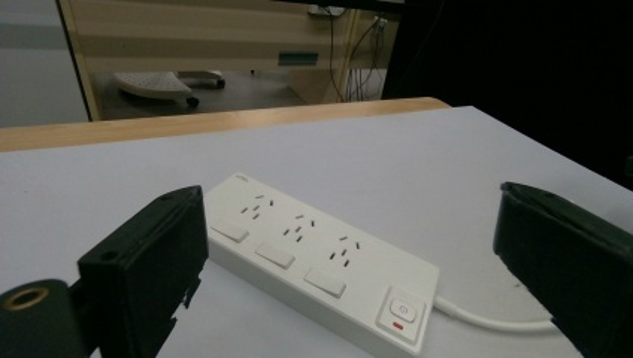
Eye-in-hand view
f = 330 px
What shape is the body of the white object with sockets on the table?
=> A long rectangular block
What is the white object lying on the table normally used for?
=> It is used to power several electrical devices from a single wall outlet.
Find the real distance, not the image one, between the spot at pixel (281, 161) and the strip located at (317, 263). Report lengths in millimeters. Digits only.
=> 180
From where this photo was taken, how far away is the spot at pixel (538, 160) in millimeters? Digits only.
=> 532
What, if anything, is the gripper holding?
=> The gripper isn't holding anything.
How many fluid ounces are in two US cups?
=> There are 16 US fluid ounces in two US cups.
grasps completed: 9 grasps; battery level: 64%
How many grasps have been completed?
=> 9 grasps have been completed.
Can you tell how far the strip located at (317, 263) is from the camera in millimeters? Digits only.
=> 255
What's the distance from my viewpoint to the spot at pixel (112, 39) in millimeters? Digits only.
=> 1201
